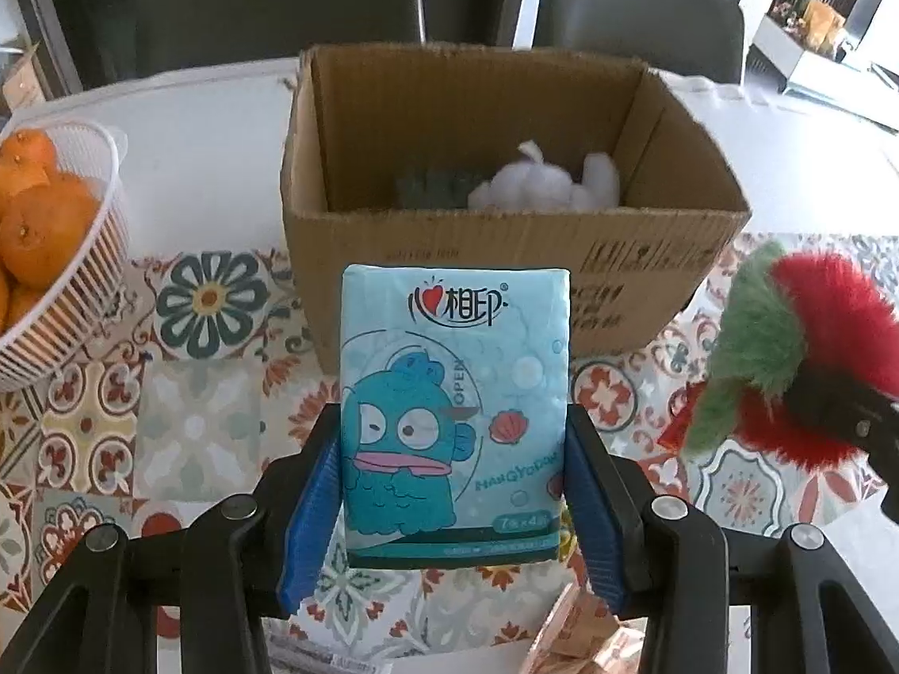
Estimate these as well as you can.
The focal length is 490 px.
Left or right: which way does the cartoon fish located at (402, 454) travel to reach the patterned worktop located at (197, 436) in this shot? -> left
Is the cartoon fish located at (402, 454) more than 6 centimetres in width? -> No.
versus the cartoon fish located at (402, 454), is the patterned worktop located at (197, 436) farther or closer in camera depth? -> farther
